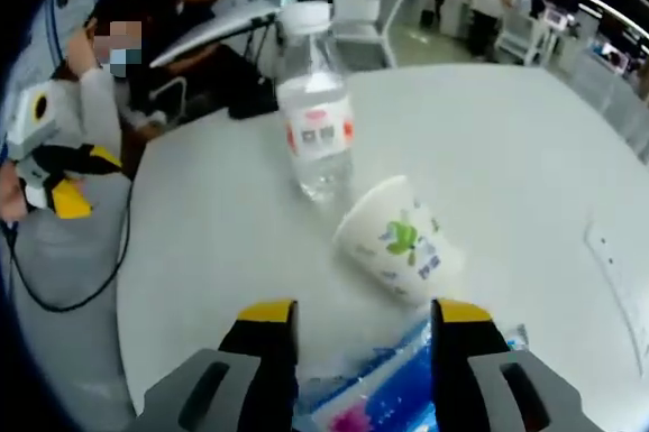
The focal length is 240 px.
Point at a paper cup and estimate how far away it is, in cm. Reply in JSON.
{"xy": [392, 233], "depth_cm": 14.9}
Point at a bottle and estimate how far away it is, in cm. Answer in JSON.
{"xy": [312, 94], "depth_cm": 14.4}
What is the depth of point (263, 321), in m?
0.077
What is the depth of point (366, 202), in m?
0.158
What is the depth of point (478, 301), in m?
0.170
